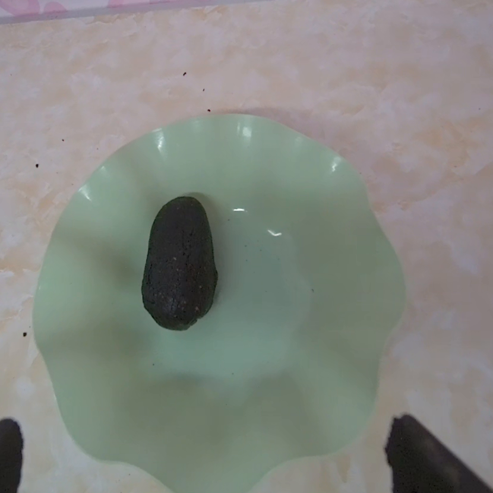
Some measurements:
Which one would leave less free room on a small plate if set down on it, the pale green fruit bowl located at column 234, row 395 or the avocado? the pale green fruit bowl
Is the arm less likely to bump nearby things while moving the avocado than while moving the pale green fruit bowl located at column 234, row 395? yes
